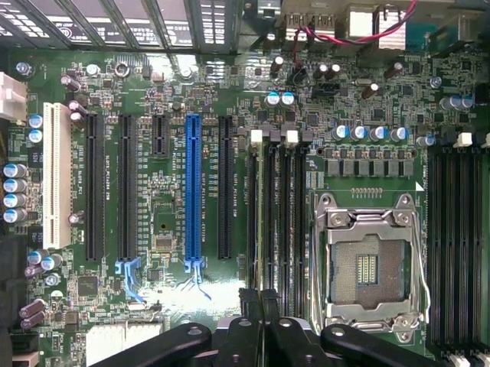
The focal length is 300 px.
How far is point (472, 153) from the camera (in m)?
0.206
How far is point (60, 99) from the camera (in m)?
0.189
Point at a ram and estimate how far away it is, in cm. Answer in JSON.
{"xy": [260, 221], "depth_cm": 19.6}
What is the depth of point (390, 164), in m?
0.204
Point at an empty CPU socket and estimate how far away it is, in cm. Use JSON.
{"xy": [367, 263], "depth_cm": 20.3}
